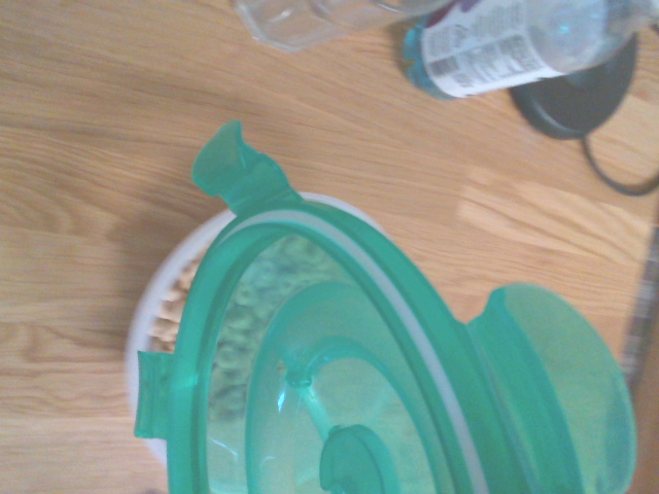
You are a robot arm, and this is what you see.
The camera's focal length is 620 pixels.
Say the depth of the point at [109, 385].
About 34.9 centimetres

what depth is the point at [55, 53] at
About 32.0 centimetres

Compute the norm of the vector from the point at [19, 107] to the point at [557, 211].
About 39.2 centimetres

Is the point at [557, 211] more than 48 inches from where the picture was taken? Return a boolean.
False

